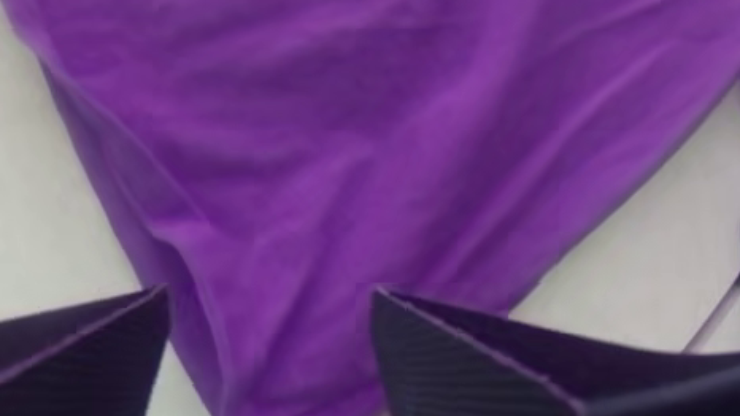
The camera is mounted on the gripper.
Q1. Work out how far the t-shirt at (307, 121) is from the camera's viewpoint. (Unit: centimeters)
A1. Roughly 17.7 centimeters from the viewpoint.

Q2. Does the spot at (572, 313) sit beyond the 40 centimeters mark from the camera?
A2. nope

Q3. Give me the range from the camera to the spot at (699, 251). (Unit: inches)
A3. Depth: 12.0 inches.

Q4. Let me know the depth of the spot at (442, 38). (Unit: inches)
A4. Roughly 7.5 inches.

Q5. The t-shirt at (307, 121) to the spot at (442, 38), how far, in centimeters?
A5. It comes to 5.9 centimeters.

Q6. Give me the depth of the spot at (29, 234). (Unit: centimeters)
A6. It's roughly 15.8 centimeters from the lens.

